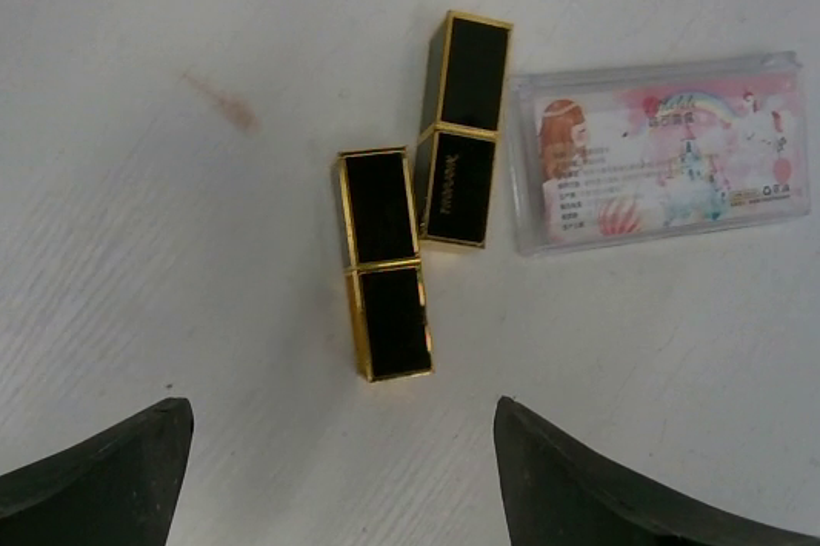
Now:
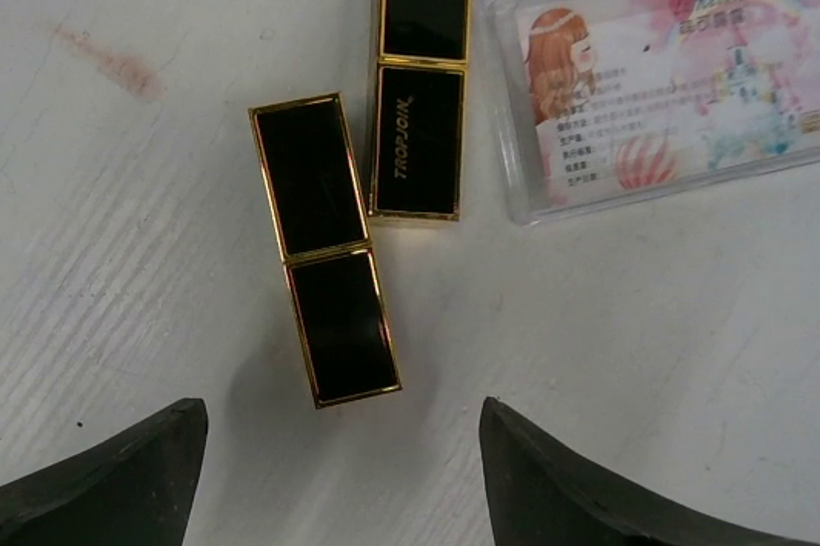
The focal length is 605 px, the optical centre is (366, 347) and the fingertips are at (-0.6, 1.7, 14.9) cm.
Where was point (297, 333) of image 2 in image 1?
[354, 324]
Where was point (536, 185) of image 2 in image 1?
[539, 227]
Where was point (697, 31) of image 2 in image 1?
[661, 125]
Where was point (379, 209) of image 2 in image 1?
[428, 235]
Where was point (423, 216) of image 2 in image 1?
[459, 243]
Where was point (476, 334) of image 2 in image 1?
[486, 337]
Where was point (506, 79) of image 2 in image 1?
[523, 147]
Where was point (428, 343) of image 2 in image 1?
[450, 341]
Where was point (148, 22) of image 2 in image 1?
[255, 76]
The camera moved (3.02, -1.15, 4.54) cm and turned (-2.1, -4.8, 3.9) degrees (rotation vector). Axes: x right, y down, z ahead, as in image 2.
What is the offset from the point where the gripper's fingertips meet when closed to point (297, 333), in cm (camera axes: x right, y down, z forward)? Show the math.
Match in image 1: (354, 324)
Lens distortion: small
With the camera's turn undone = (354, 324) rotated by (2.1, 4.8, -3.9) degrees = (402, 301)
Disparity in x = 402 − 297 = 105 px
Pixels from centre = 402 − 366 = 36 px
Depth = (focal length × move right − pixels from centre × move ahead) ÷ disparity = (605 × 3.02 − 36 × 4.54) ÷ 105 = (1827.1 − 163.44) ÷ 105 = 1663.66 ÷ 105 = 15.8 cm
Right of the camera = (x − centre x) × depth ÷ focal length = (297 − 366) × 15.8 ÷ 605 = -1.8 cm
Down from the camera = (y − centre y) × depth ÷ focal length = (333 − 347) × 15.8 ÷ 605 = -0.4 cm
From the fingertips = (right, down, depth) − fingertips = (-1.8, -0.4, 15.8) − (-0.6, 1.7, 14.9) = (-1.2, -2.1, 0.9) cm
Between the fingers? no
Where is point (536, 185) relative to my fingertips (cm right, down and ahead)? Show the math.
Match in image 1: (539, 227)
Lens distortion: small
With the camera's turn undone = (539, 227) rotated by (2.1, 4.8, -3.9) degrees = (587, 186)
Disparity in x = 587 − 536 = 51 px
Pixels from centre = 587 − 366 = 221 px
Depth = (focal length × move right − pixels from centre × move ahead) ÷ disparity = (605 × 3.02 − 221 × 4.54) ÷ 51 = (1827.1 − 1003.34) ÷ 51 = 823.76 ÷ 51 = 16.2 cm
Right of the camera = (x − centre x) × depth ÷ focal length = (536 − 366) × 16.2 ÷ 605 = 4.6 cm
Down from the camera = (y − centre y) × depth ÷ focal length = (185 − 347) × 16.2 ÷ 605 = -4.3 cm
From the fingertips = (right, down, depth) − fingertips = (4.6, -4.3, 16.2) − (-0.6, 1.7, 14.9) = (5.2, -6.0, 1.3) cm
Between the fingers? no
